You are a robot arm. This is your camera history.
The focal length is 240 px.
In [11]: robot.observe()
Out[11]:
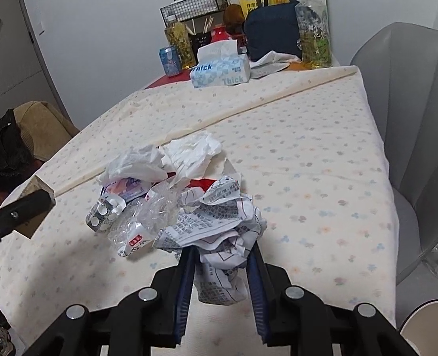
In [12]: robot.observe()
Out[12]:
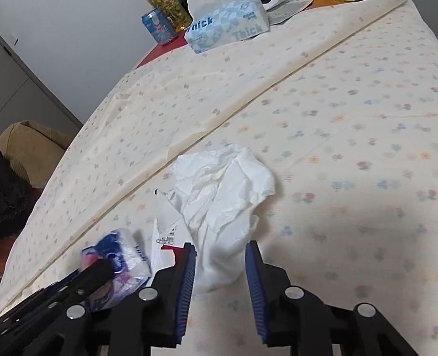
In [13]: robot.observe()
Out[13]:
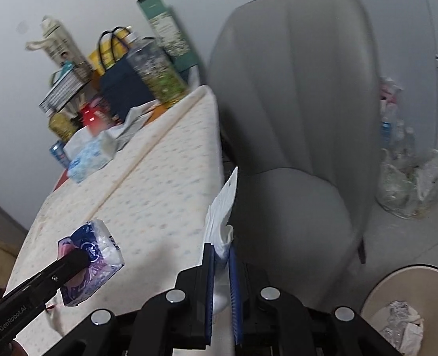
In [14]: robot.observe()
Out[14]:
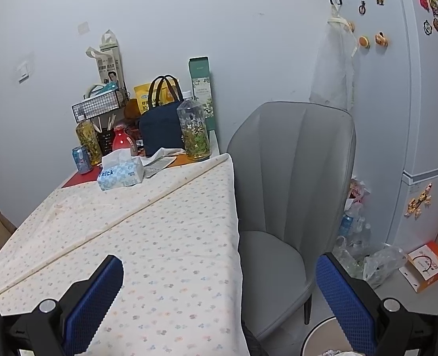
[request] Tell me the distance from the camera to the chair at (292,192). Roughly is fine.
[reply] The chair at (292,192) sits about 76 cm away.
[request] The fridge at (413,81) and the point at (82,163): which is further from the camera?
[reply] It would be the point at (82,163).
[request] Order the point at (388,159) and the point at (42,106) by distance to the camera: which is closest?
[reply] The point at (388,159) is closer.
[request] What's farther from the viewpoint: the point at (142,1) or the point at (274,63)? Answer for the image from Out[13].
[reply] It's the point at (142,1).
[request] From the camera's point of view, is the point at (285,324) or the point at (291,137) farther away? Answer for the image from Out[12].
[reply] The point at (291,137) sits farther back.
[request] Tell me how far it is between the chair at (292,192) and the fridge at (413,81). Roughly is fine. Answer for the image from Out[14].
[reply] approx 65 cm
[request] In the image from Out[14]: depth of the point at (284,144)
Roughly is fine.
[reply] 76 cm from the camera.
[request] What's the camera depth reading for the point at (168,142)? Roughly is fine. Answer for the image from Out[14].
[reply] Looks like 89 cm.
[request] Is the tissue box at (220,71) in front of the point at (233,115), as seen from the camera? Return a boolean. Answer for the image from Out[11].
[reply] false
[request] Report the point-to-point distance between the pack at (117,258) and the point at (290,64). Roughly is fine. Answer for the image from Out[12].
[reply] 27 cm
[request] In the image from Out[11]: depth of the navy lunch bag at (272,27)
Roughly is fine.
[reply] Estimated at 62 cm.
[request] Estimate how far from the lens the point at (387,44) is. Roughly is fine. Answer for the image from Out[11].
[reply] 48 cm from the camera.
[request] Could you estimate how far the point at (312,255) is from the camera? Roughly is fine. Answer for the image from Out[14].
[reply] Around 65 cm.
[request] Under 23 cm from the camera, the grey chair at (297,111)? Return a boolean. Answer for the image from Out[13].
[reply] false
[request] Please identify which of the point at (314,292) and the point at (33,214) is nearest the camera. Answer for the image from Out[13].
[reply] The point at (314,292), by the look of it.
